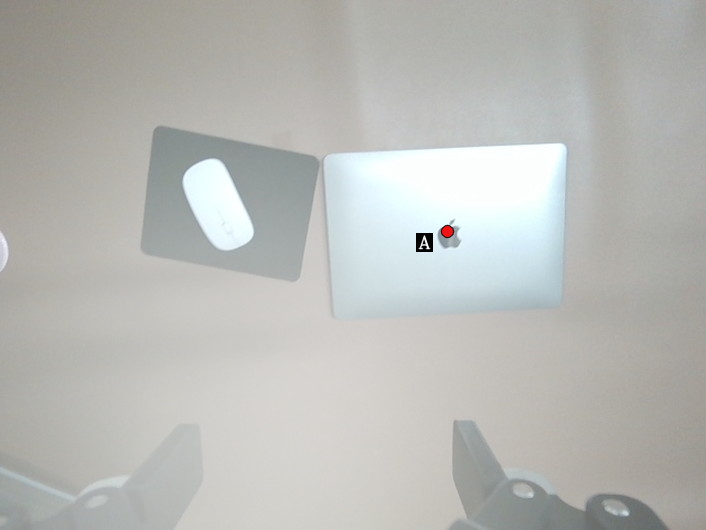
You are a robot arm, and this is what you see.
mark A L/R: Right
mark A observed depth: 0.54 metres
